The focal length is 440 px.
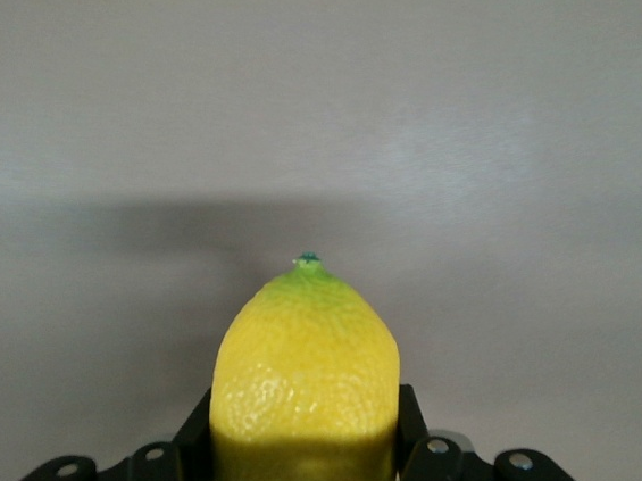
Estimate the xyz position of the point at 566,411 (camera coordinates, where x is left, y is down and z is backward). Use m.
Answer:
(-0.138, 0.096, -0.240)

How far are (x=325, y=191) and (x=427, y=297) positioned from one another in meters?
0.08

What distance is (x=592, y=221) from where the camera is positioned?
22.9 cm

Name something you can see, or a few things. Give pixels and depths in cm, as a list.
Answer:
- lemon (306, 389): 11.3 cm

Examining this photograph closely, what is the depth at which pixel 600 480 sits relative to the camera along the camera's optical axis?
24.3 centimetres

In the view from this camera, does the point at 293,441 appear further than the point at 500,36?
No

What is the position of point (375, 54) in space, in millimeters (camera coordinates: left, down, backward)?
(-28, -95, -223)

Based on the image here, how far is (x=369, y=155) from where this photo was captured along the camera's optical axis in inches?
9.00

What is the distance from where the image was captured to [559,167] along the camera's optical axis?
22.7 centimetres

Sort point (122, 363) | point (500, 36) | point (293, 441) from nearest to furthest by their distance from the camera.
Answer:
point (293, 441), point (500, 36), point (122, 363)

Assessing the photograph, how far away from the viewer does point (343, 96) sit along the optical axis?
0.741ft

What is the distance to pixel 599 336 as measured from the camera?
23.5 centimetres

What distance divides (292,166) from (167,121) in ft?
0.22

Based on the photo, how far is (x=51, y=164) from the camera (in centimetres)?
23.3

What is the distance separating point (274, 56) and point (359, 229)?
99mm

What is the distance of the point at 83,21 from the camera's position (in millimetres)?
226

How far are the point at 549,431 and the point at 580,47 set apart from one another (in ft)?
0.69

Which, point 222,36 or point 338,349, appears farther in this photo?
point 222,36
